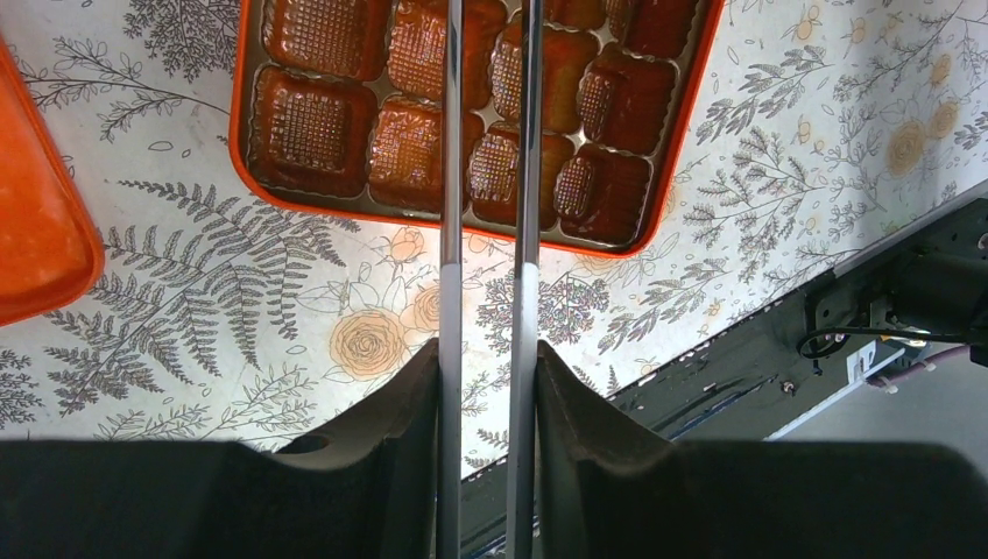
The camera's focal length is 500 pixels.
The straight-line distance between the gripper tips and the orange lid seen at <49, 239> is 19.2 cm.
